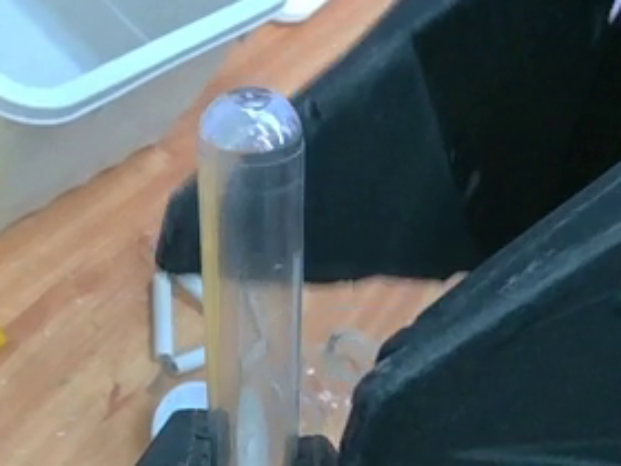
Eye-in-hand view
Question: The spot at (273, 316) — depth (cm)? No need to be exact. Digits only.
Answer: 11

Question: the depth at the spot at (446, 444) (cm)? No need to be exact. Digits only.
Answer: 11

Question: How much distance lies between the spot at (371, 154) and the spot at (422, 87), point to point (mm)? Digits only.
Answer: 13

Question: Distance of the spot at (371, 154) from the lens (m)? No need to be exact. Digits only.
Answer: 0.15

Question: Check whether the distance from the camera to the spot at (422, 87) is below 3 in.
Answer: nope

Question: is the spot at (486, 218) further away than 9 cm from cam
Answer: yep

